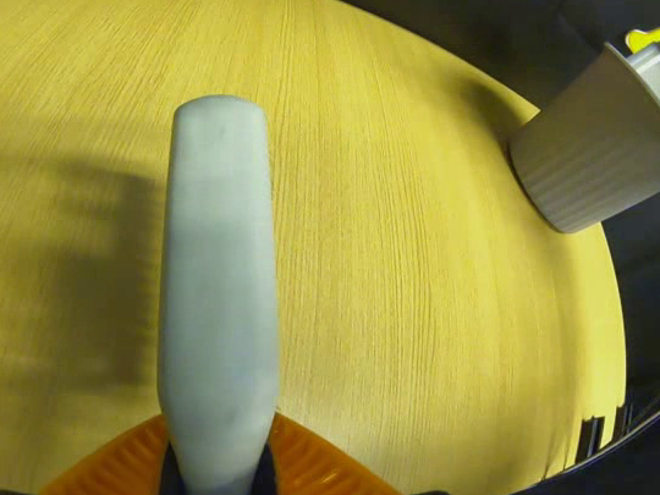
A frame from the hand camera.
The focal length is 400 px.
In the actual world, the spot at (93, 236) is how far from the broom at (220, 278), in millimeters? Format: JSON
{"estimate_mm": 143}
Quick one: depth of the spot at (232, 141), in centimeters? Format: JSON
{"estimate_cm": 13.1}
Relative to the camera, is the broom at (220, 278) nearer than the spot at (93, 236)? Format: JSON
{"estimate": true}
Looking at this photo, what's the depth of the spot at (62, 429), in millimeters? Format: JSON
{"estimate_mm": 150}
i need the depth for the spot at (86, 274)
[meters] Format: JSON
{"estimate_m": 0.191}
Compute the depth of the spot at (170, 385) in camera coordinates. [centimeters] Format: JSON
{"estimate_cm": 9.9}
